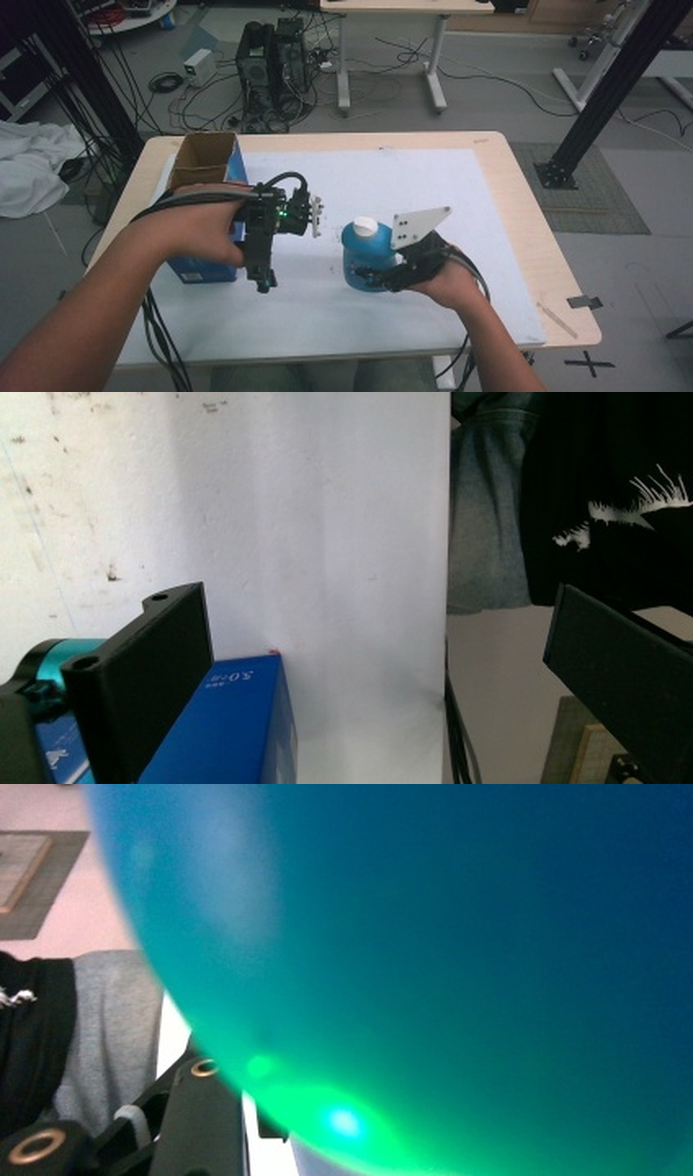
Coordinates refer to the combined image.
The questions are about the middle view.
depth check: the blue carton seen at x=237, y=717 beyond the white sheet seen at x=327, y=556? No.
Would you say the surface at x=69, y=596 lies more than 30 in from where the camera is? No.
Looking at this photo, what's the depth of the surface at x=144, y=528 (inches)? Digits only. 10.1
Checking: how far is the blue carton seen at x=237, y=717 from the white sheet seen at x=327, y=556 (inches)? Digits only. 5.1
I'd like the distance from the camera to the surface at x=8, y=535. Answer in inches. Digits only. 9.8
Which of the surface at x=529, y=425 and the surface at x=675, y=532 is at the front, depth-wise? surface at x=675, y=532
